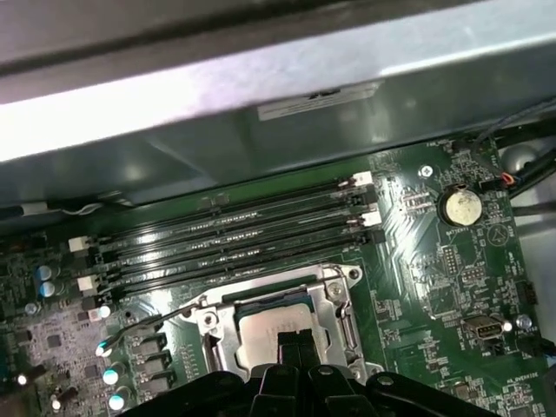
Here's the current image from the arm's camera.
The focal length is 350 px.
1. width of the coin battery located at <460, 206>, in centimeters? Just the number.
2.3
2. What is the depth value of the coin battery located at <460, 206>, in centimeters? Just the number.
18.6
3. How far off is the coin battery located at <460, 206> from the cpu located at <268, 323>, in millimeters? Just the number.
121
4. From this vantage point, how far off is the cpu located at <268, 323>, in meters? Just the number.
0.181
